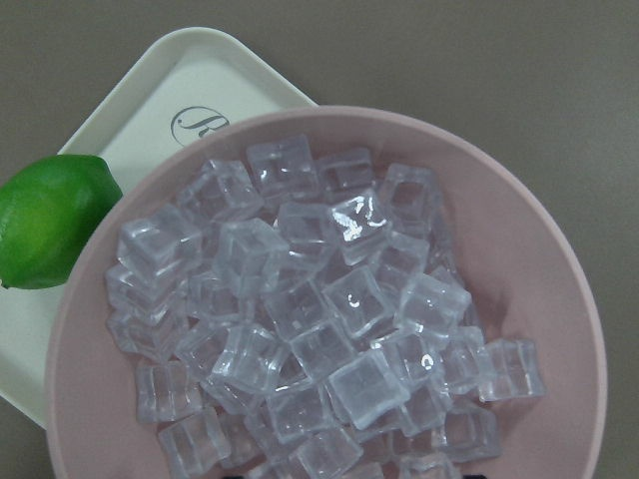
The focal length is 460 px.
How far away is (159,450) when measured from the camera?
20.4cm

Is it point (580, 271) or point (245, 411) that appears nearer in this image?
point (580, 271)

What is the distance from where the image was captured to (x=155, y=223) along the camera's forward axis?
169mm

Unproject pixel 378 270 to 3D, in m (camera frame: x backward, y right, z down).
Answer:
(-0.195, 0.025, 0.012)

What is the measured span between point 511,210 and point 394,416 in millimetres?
97

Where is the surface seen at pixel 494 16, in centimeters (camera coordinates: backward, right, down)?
(-27.2, 10.3, -13.3)

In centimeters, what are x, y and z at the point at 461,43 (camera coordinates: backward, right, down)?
(-27.1, 8.3, -11.6)

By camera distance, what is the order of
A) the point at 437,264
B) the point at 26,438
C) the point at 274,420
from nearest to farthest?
1. the point at 274,420
2. the point at 437,264
3. the point at 26,438

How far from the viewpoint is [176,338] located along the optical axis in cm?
19.2

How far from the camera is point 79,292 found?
6.25 inches

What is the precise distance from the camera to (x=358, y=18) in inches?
10.53

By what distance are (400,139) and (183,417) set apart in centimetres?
15.2

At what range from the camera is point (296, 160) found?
0.18 m

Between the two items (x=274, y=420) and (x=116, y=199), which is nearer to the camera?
(x=274, y=420)

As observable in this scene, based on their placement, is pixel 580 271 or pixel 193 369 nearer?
pixel 580 271

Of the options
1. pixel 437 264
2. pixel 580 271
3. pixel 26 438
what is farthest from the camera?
pixel 26 438

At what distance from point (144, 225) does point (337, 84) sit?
150mm

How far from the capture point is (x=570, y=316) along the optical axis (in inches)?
7.02

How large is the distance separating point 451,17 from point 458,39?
0.01m

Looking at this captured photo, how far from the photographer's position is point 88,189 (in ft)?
0.70

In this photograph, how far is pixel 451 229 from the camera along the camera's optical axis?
0.22m

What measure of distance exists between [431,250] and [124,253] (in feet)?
0.42

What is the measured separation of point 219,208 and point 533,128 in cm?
19.7
